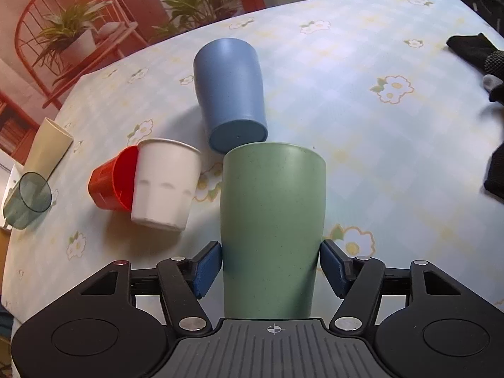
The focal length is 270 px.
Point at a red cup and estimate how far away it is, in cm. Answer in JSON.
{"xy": [110, 183], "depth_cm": 20.7}
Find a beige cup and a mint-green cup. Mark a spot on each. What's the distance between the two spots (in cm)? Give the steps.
Beige cup: at (52, 142), depth ≈ 32.4 cm
Mint-green cup: at (274, 185), depth ≈ 11.8 cm
Gap across the image ≈ 38.2 cm
Depth gap = 32.4 − 11.8 = 20.6 cm
Straight-line distance = √(gap across the image² + depth gap²) = √(38.2² + 20.6²) = 43.4 cm
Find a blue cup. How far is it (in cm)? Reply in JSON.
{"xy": [229, 84], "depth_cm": 22.4}
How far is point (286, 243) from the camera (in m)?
0.116
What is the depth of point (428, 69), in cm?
24.8
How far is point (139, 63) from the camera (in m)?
0.432
